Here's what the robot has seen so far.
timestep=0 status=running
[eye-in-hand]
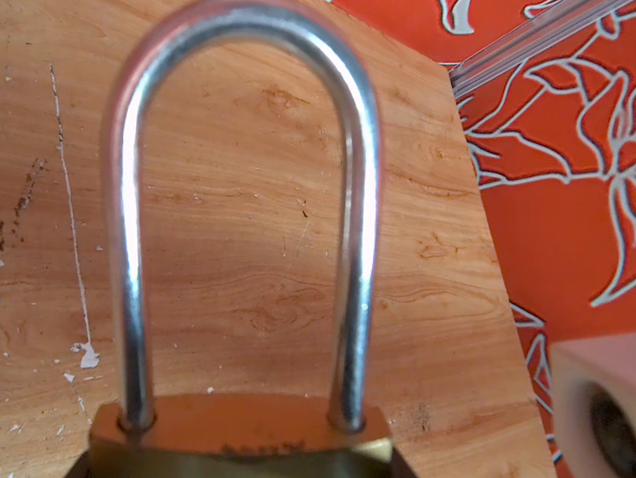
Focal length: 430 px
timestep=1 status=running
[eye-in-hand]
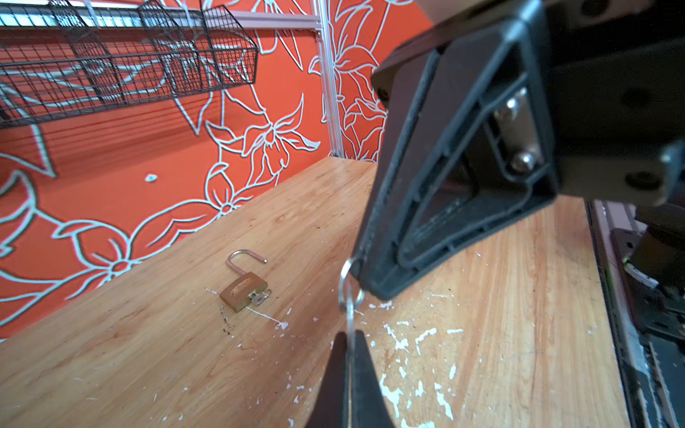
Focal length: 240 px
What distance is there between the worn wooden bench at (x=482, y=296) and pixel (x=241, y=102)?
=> 25.9 inches
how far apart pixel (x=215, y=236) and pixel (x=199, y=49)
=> 14.9 inches
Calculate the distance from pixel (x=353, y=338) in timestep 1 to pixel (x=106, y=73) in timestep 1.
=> 23.3 inches
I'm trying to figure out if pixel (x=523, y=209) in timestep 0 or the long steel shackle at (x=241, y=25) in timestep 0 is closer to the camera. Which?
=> the long steel shackle at (x=241, y=25) in timestep 0
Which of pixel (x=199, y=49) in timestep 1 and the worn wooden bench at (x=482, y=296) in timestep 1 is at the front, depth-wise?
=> the worn wooden bench at (x=482, y=296) in timestep 1
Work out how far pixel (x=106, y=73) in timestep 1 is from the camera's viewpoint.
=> 16.5 inches
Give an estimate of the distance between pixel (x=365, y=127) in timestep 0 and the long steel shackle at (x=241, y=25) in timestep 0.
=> 1.0 inches
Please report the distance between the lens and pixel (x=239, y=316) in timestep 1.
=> 14.2 inches
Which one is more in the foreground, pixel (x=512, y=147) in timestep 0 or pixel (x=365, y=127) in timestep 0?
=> pixel (x=365, y=127) in timestep 0
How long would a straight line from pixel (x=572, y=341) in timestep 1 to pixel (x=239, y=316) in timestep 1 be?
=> 16.5 inches
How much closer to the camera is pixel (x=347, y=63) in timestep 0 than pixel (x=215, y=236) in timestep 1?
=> 18.8 inches
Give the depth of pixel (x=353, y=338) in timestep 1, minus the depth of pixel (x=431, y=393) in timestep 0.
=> -14.4 inches
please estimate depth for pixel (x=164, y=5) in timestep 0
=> 13.2 inches
